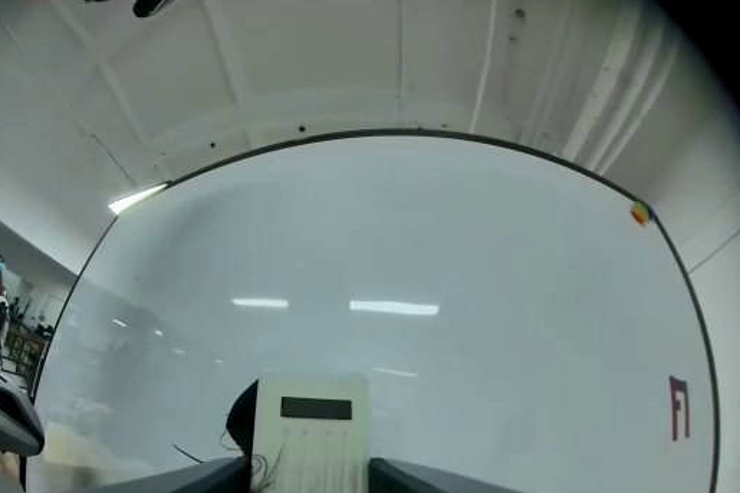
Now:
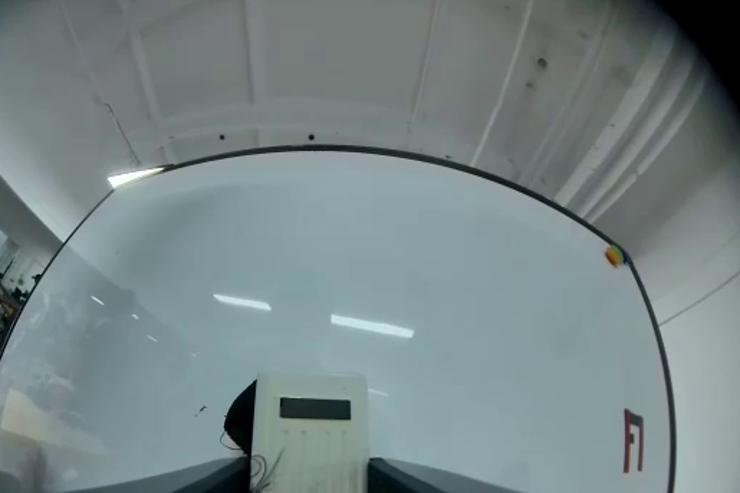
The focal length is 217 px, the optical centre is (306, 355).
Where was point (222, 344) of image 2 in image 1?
[244, 347]
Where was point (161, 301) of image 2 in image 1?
[180, 313]
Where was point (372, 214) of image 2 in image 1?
[376, 196]
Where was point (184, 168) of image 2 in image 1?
[182, 183]
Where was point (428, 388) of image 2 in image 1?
[459, 365]
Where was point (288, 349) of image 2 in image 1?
[311, 344]
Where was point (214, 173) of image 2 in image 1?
[211, 182]
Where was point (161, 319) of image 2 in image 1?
[182, 331]
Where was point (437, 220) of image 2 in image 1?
[442, 192]
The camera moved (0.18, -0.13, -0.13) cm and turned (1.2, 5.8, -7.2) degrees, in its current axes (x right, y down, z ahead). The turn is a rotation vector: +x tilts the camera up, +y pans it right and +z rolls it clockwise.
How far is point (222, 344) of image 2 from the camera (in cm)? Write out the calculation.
Match in image 1: (244, 347)
Lens distortion: small
With the camera's turn undone = (244, 347) rotated by (-1.2, -5.8, 7.2) degrees = (221, 342)
Parallax in y = 342 - 344 = -2 px, too small to triangulate
Depth: about 15.7 cm
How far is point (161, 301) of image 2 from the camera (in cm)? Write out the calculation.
Match in image 1: (180, 313)
Lens distortion: too large to triangulate
Depth: about 18.6 cm
